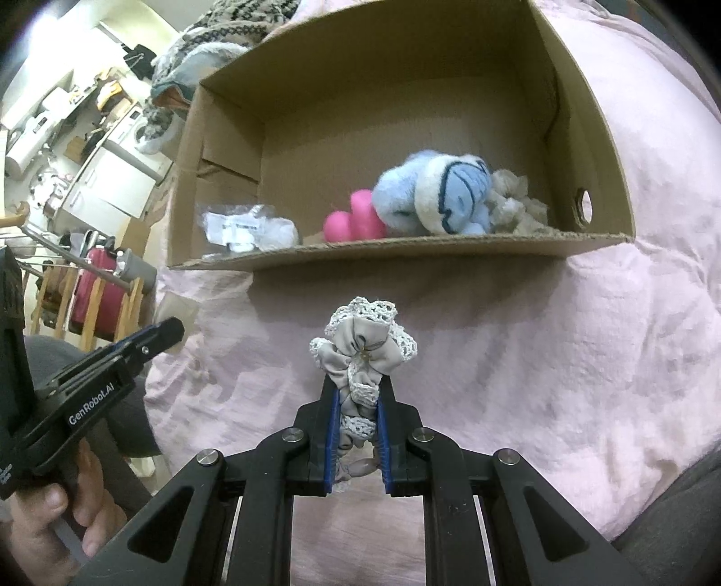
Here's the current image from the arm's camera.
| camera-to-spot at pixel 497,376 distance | 14.5 centimeters |
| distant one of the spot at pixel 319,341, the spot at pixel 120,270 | the spot at pixel 120,270 |
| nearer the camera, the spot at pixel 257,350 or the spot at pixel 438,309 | the spot at pixel 438,309 |
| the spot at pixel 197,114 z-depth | 16.7 centimeters |
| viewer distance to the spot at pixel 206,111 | 17.5 centimeters |
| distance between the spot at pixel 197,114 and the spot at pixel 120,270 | 151.0 centimeters |
